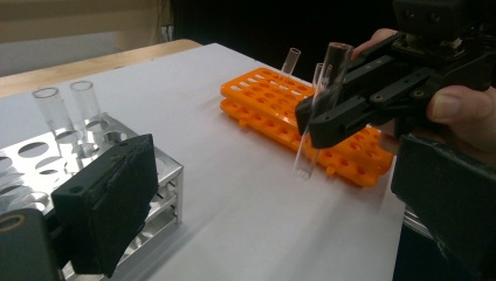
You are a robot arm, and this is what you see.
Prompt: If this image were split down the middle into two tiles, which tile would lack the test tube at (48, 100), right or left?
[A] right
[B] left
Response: A

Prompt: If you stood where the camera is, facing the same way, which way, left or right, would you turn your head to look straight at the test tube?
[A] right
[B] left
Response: B

